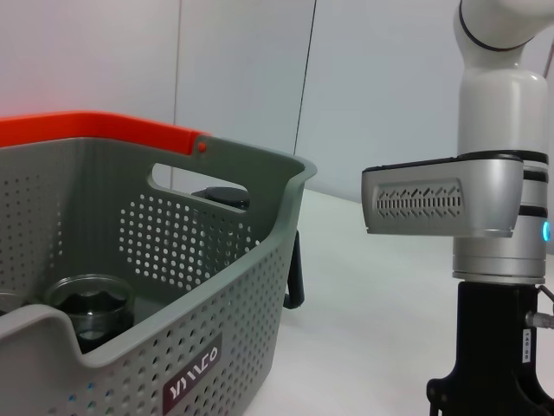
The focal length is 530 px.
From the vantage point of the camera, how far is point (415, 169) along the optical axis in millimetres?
348

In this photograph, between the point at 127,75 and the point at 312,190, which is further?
the point at 312,190

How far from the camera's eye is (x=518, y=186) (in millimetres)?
326

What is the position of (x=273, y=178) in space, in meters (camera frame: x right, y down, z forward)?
(0.002, -0.029, 0.452)

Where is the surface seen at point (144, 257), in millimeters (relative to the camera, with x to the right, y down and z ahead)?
(-128, 46, 532)

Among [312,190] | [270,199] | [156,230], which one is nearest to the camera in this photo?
[270,199]

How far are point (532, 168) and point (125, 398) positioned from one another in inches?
10.97

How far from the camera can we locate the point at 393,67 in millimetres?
891

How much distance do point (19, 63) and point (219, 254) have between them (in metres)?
0.238

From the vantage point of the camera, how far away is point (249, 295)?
1.158 feet

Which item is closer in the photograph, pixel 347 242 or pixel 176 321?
pixel 176 321

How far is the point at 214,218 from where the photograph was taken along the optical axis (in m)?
0.493

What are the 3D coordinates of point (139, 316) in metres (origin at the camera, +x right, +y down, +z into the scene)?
(-0.128, 0.103, 0.517)

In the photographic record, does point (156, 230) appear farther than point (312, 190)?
No

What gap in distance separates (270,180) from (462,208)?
17.5 centimetres

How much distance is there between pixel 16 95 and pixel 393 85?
62.4 centimetres

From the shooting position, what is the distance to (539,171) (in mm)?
342

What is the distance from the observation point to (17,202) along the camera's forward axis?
0.465 meters

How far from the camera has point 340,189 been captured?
990mm

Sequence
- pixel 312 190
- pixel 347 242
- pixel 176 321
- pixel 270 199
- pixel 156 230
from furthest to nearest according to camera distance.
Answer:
1. pixel 312 190
2. pixel 347 242
3. pixel 156 230
4. pixel 270 199
5. pixel 176 321

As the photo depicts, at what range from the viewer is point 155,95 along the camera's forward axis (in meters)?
0.615

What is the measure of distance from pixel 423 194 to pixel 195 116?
1.372 ft

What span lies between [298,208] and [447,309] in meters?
0.312
